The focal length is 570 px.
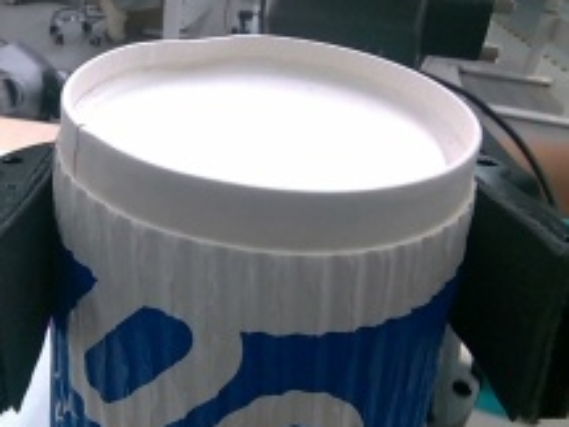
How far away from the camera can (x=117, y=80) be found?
95mm

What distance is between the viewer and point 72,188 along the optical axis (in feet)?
0.249

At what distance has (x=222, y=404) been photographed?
0.075 m

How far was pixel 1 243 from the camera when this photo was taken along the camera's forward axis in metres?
0.069

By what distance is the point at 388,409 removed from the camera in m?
0.084

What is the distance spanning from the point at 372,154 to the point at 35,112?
195.7cm

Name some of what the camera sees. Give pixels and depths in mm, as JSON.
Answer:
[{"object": "cup", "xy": [264, 296], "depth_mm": 70}]

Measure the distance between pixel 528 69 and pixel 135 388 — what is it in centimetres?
380.8

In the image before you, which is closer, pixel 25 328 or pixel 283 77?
pixel 25 328

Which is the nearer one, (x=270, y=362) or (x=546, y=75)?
(x=270, y=362)

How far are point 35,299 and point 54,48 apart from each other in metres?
3.143

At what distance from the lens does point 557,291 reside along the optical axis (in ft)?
0.262

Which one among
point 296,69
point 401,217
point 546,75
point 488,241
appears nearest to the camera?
point 401,217

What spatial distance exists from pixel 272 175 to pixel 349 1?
0.321 feet

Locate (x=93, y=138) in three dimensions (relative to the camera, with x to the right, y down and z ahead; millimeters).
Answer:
(-25, -10, 71)

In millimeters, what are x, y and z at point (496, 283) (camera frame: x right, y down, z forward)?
(31, 10, 92)

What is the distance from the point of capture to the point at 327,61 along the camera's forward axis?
11.6 cm

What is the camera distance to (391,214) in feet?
0.233
